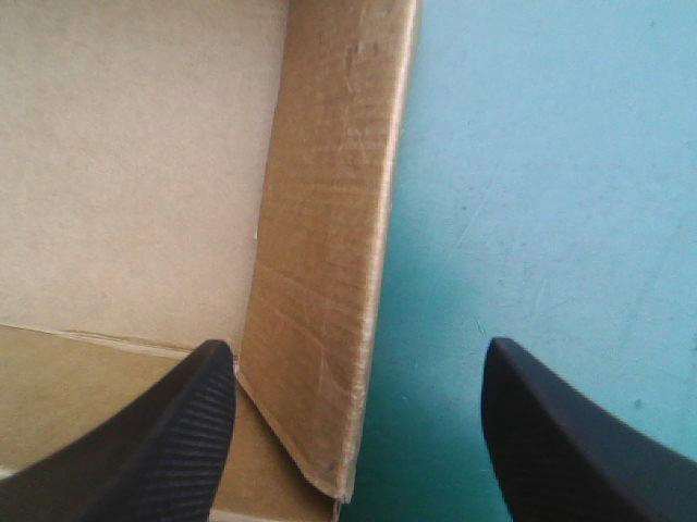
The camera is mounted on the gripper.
Pixel 83,63 has a depth from the camera of 25 cm.
A straight line from pixel 473,387 to pixel 222,272 would be 13 cm long.
Pixel 182,150 lies at a distance from pixel 453,477 of about 19 cm.
As the crow flies, pixel 138,67 to pixel 83,63 is 3 cm.
Measured from the camera, pixel 473,387 is 24 cm away.
Measured from the camera, pixel 222,272 is 25 cm away.
The range from the camera to pixel 138,67 is 25 cm.
